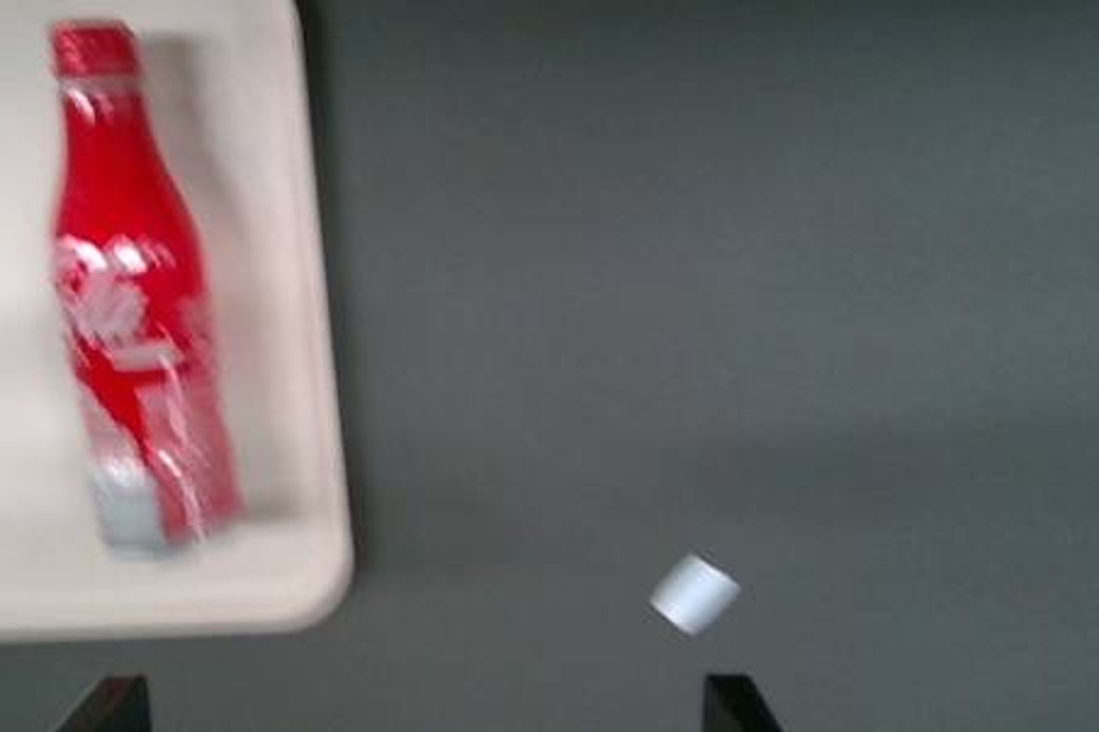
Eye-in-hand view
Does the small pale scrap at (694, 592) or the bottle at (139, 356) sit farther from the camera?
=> The small pale scrap.
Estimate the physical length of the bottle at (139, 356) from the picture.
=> 18.2cm.
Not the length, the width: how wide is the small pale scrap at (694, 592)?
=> 3.0cm.
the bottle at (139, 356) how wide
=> 4.8cm.
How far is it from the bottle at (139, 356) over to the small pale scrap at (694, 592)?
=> 24.0cm.
